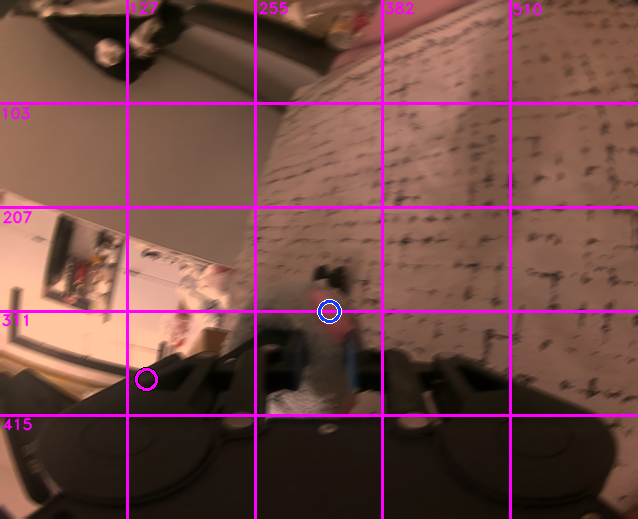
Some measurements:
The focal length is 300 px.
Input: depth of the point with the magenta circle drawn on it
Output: Around 68mm.
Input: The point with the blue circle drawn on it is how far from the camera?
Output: 139mm.
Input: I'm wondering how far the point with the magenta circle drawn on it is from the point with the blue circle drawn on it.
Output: They're about 89mm apart.
